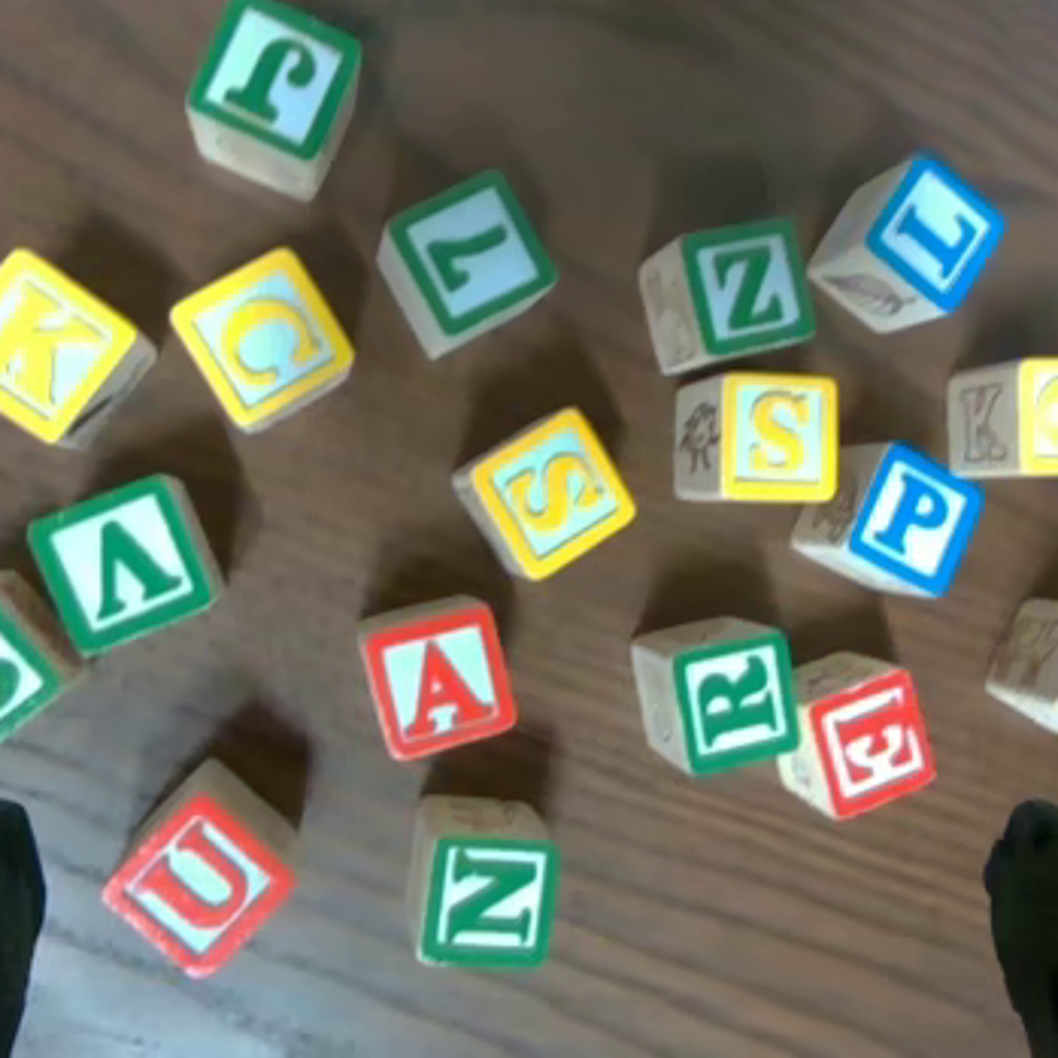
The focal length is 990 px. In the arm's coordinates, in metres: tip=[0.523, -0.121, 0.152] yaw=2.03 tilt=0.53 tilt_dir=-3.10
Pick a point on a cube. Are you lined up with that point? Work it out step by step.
Cube: pixel (441, 680)
Going straight down, the gripper lands at: (373, 678)
Error right in the picture ≈ 0.015 m
Error up in the picture ≈ -0.001 m
Picture right, in the arm's axes = (cos(yaw), sin(yaw)) = (cos(2.03), sin(2.03)) = (-0.443, 0.896)
Picture up, in the arm's axes = (-sin(yaw), cos(yaw)) = (-0.896, -0.443)
Move = error right × picture right + error up × picture up = 0.015 × (-0.443, 0.896) + (-0.001) × (-0.896, -0.443) = (-0.006, 0.014) m
Target = tip + move = (0.523, -0.121) + (-0.006, 0.014) = (0.517, -0.107) m
Distance to move = √((-0.006)² + 0.014²) = 0.015 m
Lined up (within 0.02 m)? 0.015 < 0.02, so yes
